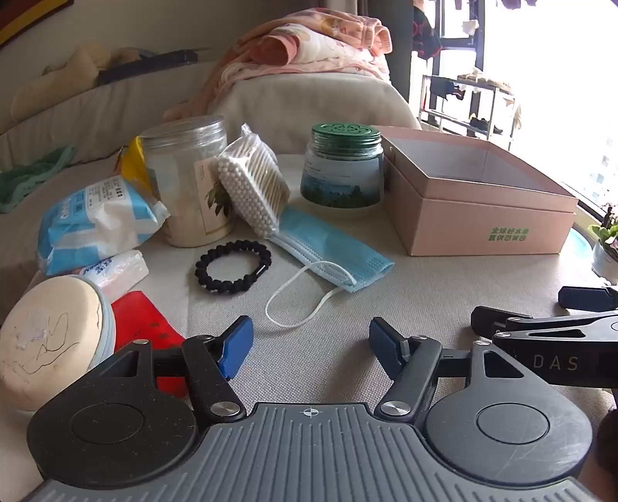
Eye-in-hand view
range the blue face mask at [332, 247] to the tissue packs at [97, 220]: 18 cm.
distance from camera to the green-lidded jar at [342, 170]: 24 cm.
the green-lidded jar at [342, 170] to the point at [144, 176] straight line: 20 cm.
the point at [360, 390] camera distance: 14 cm.
